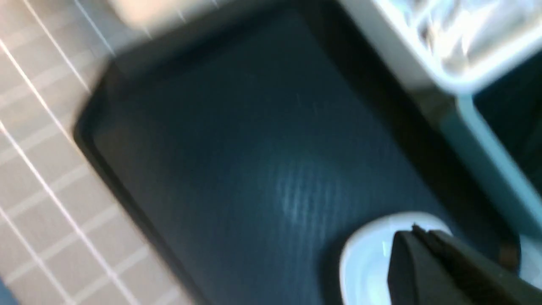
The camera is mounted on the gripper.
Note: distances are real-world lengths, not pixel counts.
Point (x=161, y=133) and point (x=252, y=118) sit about 9cm from each other.
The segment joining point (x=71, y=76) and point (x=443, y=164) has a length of 39cm.
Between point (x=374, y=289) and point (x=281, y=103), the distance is 21cm.
